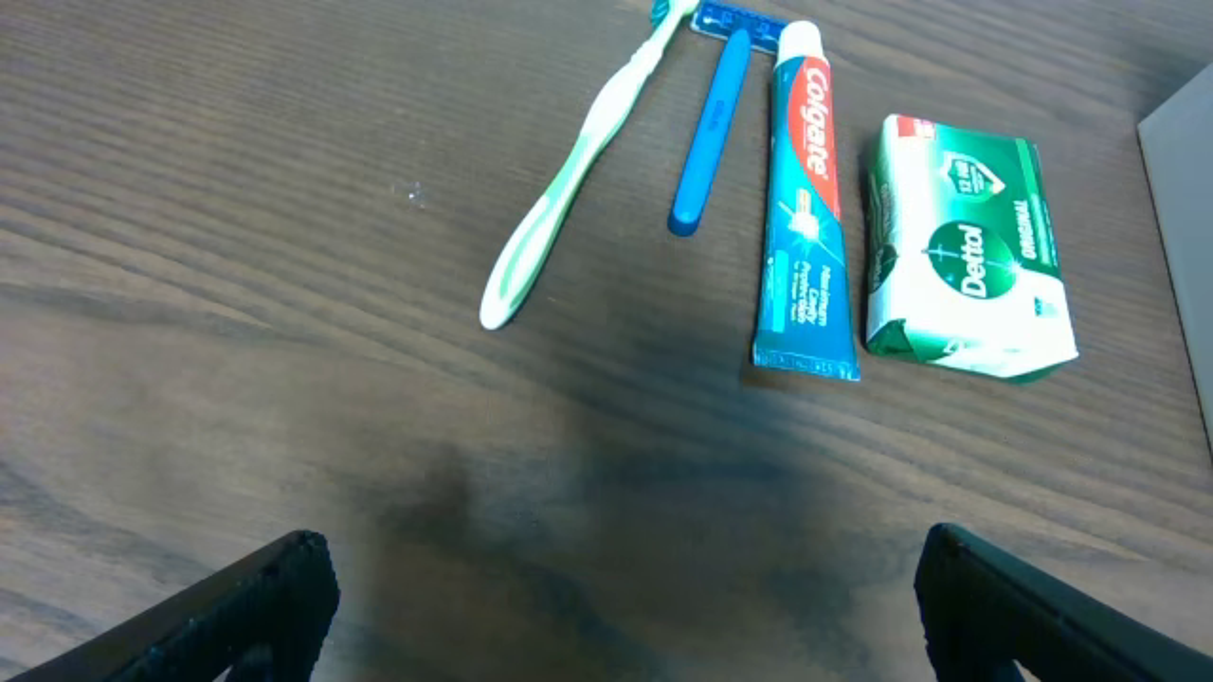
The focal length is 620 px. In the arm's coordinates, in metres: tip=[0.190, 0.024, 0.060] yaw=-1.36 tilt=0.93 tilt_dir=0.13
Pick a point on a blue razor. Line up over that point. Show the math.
Blue razor: at (751, 29)
Going straight down, the gripper lands at: (574, 596)
Gap right in the image ≈ 0.063 m
Gap up in the image ≈ 0.214 m
Image right, in the arm's axes = (cos(yaw), sin(yaw)) = (cos(-1.36), sin(-1.36)) = (0.209, -0.978)
Image up, in the arm's axes = (-sin(yaw), cos(yaw)) = (0.978, 0.209)
Move = gap right × image right + gap up × image up = 0.063 × (0.209, -0.978) + 0.214 × (0.978, 0.209) = (0.222, -0.017) m
Goal = tip + move = (0.190, 0.024) + (0.222, -0.017) = (0.412, 0.007) m
Length of the move = √(0.222² + (-0.017)²) = 0.223 m
Lined up already (within 0.02 m)? 0.223 ≥ 0.02, so no
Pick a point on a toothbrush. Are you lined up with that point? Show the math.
Toothbrush: at (524, 254)
Going straight down, the gripper lands at: (574, 596)
Gap right in the image ≈ -0.020 m
Gap up in the image ≈ 0.097 m
Image right, in the arm's axes = (cos(yaw), sin(yaw)) = (cos(-1.36), sin(-1.36)) = (0.209, -0.978)
Image up, in the arm's axes = (-sin(yaw), cos(yaw)) = (0.978, 0.209)
Move = gap right × image right + gap up × image up = -0.020 × (0.209, -0.978) + 0.097 × (0.978, 0.209) = (0.091, 0.040) m
Goal = tip + move = (0.190, 0.024) + (0.091, 0.040) = (0.281, 0.064) m
Length of the move = √(0.091² + 0.040²) = 0.099 m
Lined up (within 0.02 m)? 0.099 ≥ 0.02, so no
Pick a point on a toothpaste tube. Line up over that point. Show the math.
Toothpaste tube: at (802, 340)
Going straight down, the gripper lands at: (574, 596)
Gap right in the image ≈ 0.066 m
Gap up in the image ≈ 0.073 m
Image right, in the arm's axes = (cos(yaw), sin(yaw)) = (cos(-1.36), sin(-1.36)) = (0.209, -0.978)
Image up, in the arm's axes = (-sin(yaw), cos(yaw)) = (0.978, 0.209)
Move = gap right × image right + gap up × image up = 0.066 × (0.209, -0.978) + 0.073 × (0.978, 0.209) = (0.085, -0.049) m
Goal = tip + move = (0.190, 0.024) + (0.085, -0.049) = (0.275, -0.025) m
Length of the move = √(0.085² + (-0.049)²) = 0.098 m
Lined up already (within 0.02 m)? 0.098 ≥ 0.02, so no
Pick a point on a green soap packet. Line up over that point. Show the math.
Green soap packet: at (967, 287)
Going straight down, the gripper lands at: (574, 596)
Gap right in the image ≈ 0.112 m
Gap up in the image ≈ 0.085 m
Image right, in the arm's axes = (cos(yaw), sin(yaw)) = (cos(-1.36), sin(-1.36)) = (0.209, -0.978)
Image up, in the arm's axes = (-sin(yaw), cos(yaw)) = (0.978, 0.209)
Move = gap right × image right + gap up × image up = 0.112 × (0.209, -0.978) + 0.085 × (0.978, 0.209) = (0.107, -0.092) m
Goal = tip + move = (0.190, 0.024) + (0.107, -0.092) = (0.297, -0.068) m
Length of the move = √(0.107² + (-0.092)²) = 0.141 m
Lined up already (within 0.02 m)? 0.141 ≥ 0.02, so no
